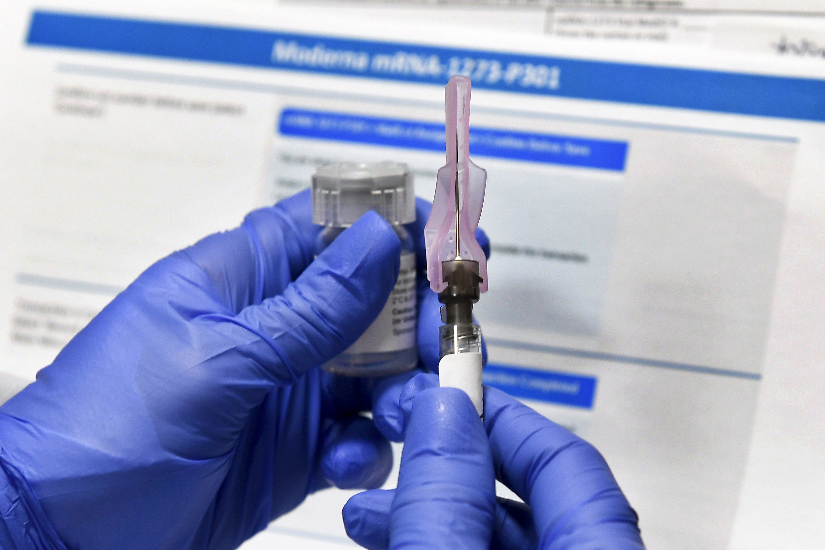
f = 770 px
depth from camera for the syringe at column 459, row 250
(in meters) Round it. Tell me briefly.
0.14m from the camera.
So how far is the needle at column 457, row 199 from the syringe at column 459, row 250, in meters? Round it. Tell me briefly.
~0.01m
Compute the depth of the plastic needle cap at column 449, row 188 in camera coordinates. (in meters) Round it. Tell me briefly.
Roughly 0.15m.
How far into the scene is the needle at column 457, row 199, counting from the camera, in meters? Round it. Tell me briefly.
0.15m or so.
the camera and the vaccine vial at column 398, row 209 more than 0.08m apart? Reply YES or NO.
YES
the depth at the grey flip-top cap on vial at column 362, row 193, in meters? Round it. Tell me briefly.
Roughly 0.16m from the viewpoint.
